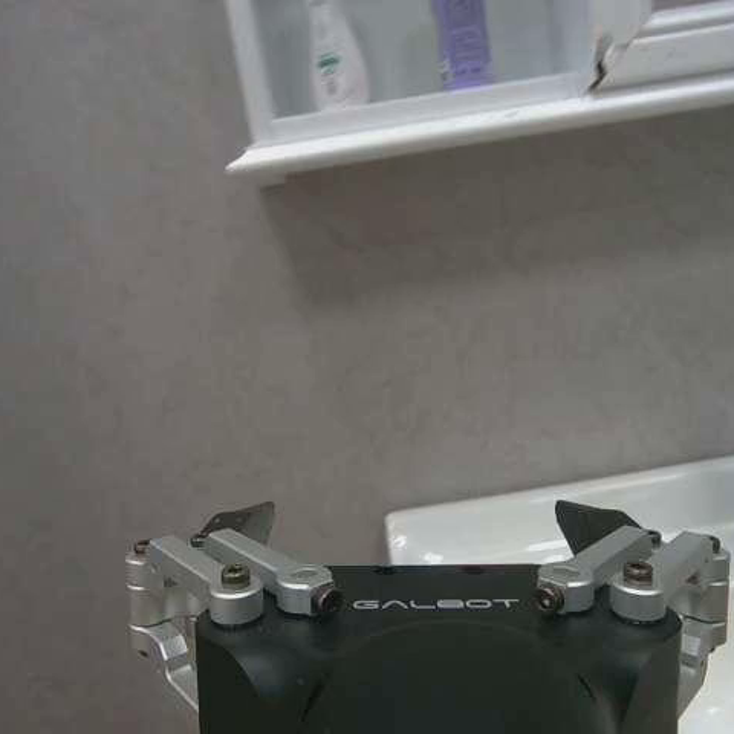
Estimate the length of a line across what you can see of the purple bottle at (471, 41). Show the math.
True span ~ 4.0 cm
Edge pixels: (440, 45), (489, 39)
Span in pixels = sqrt((489 - 440)**2 + (45 - 39)**2) = 49 px
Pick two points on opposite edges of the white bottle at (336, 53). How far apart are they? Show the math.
True span ~ 4.1 cm
Edge pixels: (311, 55), (361, 52)
Span in pixels = sqrt((361 - 311)**2 + (55 - 52)**2) = 50 px
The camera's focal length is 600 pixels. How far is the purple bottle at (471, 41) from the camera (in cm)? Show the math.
Depth = focal length * true span / span in pixels = 600 * 4.0 / 49 = 49.0 cm
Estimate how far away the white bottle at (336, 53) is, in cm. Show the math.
Depth = focal length * true span / span in pixels = 600 * 4.1 / 50 = 49.2 cm
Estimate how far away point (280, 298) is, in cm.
61.4
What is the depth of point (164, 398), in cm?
63.6
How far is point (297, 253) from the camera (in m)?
0.603
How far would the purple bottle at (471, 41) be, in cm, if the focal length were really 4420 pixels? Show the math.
Depth = focal length * true span / span in pixels = 4420 * 4.0 / 49 = 360.8 cm
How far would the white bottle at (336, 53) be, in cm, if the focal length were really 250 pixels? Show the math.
Depth = focal length * true span / span in pixels = 250 * 4.1 / 50 = 20.5 cm
